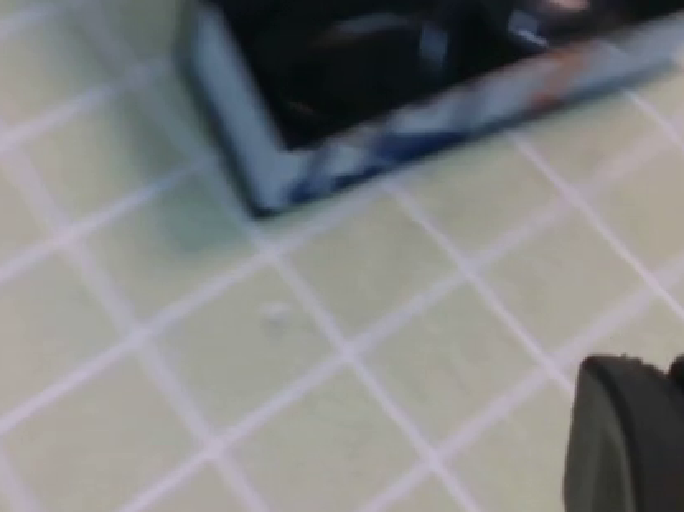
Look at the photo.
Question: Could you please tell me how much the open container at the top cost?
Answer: Sorry, the photo can't show its price.

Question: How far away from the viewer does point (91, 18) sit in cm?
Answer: 34.4 cm

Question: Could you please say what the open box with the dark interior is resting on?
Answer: A pale surface with grid lines

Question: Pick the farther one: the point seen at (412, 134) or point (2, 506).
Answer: the point seen at (412, 134)

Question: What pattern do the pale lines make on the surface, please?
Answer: A grid of squares

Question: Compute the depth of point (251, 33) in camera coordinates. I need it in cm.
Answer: 30.8 cm

